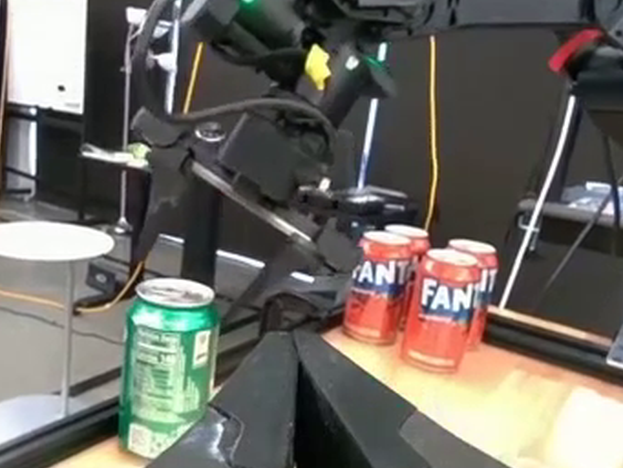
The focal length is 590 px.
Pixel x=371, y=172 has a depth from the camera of 317.6 cm.
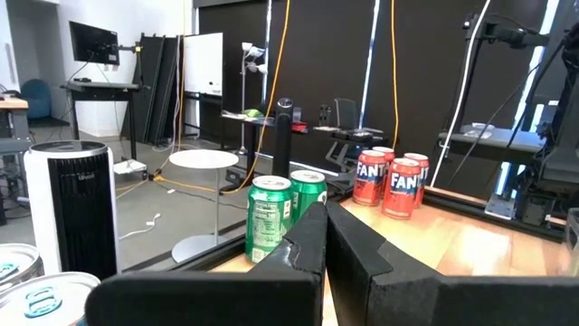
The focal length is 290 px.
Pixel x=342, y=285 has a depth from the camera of 7.7 cm.
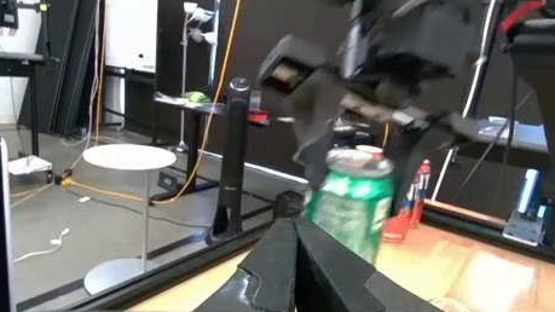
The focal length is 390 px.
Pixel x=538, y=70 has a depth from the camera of 53.5 cm.
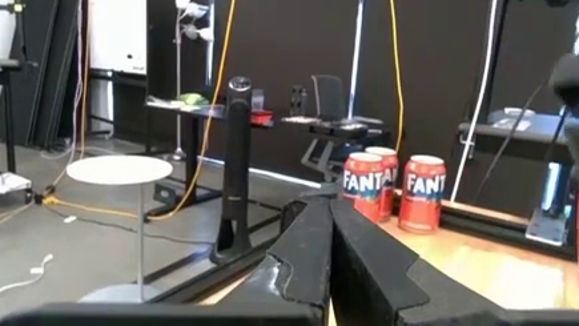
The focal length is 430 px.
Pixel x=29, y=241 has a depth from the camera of 243.8 cm.
